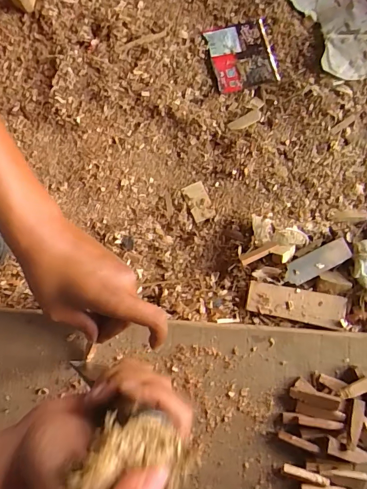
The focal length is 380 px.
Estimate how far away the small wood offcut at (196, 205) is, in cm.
47.7
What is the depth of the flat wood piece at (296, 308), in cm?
43.3
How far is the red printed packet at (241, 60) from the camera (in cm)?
51.4
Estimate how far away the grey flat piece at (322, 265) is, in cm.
44.4
